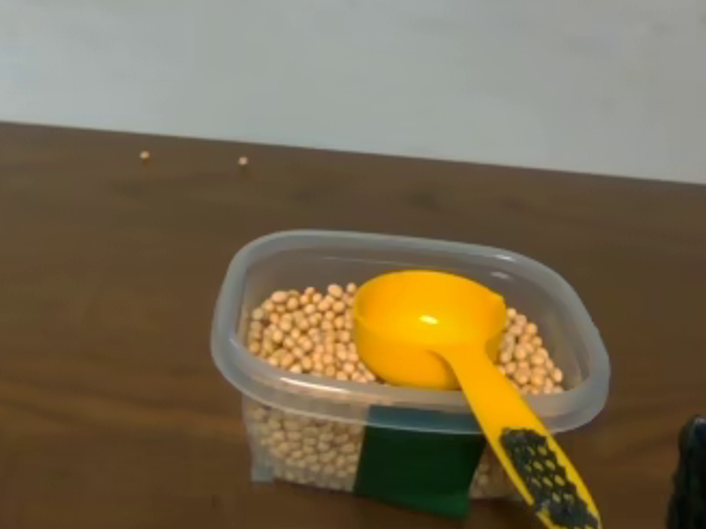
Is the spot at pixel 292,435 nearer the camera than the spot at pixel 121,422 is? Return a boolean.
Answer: True
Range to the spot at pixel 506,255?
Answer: 34.9 cm from the camera.
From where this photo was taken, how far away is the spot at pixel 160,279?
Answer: Looks like 42.1 cm.
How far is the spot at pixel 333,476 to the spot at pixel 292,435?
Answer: Looks like 2.9 cm.
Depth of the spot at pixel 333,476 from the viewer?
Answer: Looks like 28.8 cm.
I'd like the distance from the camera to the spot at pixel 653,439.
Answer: Maybe 35.4 cm.
